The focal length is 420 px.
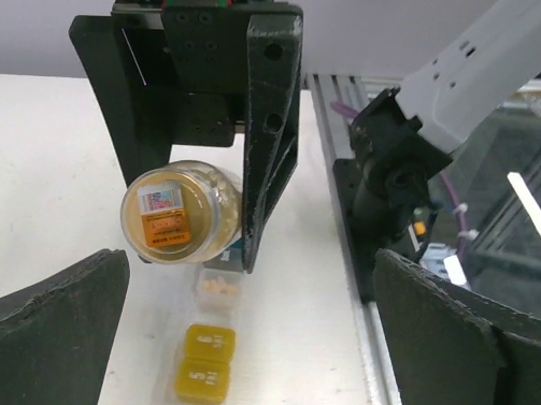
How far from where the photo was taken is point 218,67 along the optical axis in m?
0.201

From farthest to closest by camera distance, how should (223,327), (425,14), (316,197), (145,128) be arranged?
(425,14), (316,197), (223,327), (145,128)

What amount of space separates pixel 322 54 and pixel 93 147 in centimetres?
37.1

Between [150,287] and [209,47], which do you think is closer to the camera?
[209,47]

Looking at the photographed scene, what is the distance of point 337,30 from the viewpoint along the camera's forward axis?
0.633m

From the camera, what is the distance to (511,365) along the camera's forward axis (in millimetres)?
70

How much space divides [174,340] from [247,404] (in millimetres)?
83

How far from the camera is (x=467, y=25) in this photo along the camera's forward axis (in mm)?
639

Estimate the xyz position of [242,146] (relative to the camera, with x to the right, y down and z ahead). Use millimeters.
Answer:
(-36, -71, 542)

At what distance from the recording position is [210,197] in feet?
0.568

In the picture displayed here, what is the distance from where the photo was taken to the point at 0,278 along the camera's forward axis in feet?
1.244

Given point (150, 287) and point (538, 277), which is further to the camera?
point (538, 277)

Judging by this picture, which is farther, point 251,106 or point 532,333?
point 251,106

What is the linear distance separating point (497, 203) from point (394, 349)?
473 millimetres

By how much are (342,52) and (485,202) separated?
1.005 ft

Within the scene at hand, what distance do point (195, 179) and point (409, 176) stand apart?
0.835ft

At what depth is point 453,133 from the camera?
0.354 meters

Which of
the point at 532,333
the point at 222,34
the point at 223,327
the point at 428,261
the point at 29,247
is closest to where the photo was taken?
the point at 532,333

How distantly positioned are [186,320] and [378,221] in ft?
0.702

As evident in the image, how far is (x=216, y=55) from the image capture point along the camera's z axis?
0.640ft

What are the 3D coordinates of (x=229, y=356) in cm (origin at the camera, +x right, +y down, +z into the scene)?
(-3.3, 12.4, 33.5)

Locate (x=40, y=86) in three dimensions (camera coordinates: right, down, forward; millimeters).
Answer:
(-328, -166, 582)

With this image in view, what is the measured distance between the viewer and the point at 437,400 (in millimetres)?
98
